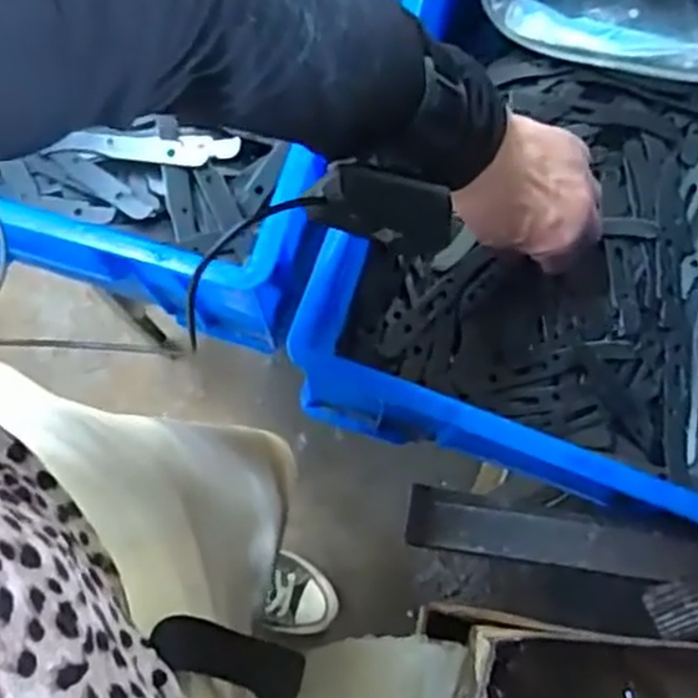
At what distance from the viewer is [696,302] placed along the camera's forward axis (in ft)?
1.834

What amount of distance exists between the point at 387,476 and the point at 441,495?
0.682 metres

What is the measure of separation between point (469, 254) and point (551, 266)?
0.231 feet

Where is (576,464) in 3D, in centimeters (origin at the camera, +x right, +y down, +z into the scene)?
(12.3, 6.2, 44.3)

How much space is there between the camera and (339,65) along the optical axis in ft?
1.019

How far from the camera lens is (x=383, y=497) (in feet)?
3.884

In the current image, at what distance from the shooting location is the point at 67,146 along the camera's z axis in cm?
58.8

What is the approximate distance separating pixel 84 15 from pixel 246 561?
390 millimetres

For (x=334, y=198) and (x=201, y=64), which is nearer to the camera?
(x=201, y=64)

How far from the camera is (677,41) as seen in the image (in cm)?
58.0

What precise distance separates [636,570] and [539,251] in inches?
7.78

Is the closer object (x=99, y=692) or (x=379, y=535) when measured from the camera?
(x=99, y=692)

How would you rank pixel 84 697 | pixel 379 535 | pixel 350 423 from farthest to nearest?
pixel 379 535, pixel 350 423, pixel 84 697

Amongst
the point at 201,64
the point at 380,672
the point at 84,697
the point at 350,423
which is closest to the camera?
the point at 84,697

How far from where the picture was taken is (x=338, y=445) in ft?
4.047

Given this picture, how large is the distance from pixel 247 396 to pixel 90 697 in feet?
3.505

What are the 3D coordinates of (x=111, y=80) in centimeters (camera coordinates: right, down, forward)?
(-6.4, -7.3, 22.7)

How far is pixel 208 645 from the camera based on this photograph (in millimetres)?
333

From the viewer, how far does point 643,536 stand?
0.489 meters

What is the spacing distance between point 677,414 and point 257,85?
373 mm

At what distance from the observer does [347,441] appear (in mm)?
1231

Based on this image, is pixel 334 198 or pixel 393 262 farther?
pixel 393 262

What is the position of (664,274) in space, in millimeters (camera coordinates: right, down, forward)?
(221, -52, 568)
